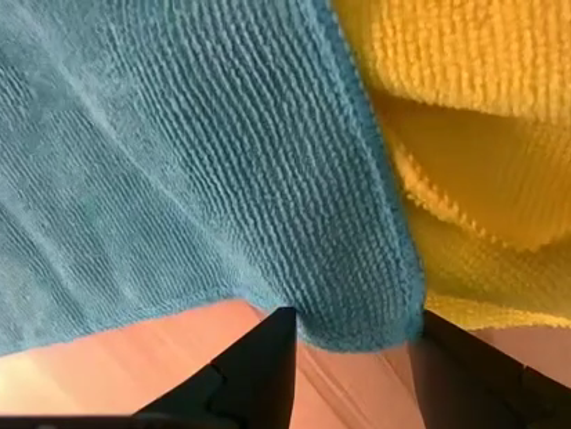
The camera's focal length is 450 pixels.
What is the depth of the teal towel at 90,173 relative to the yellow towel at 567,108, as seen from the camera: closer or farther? farther
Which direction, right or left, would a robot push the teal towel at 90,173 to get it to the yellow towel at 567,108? right
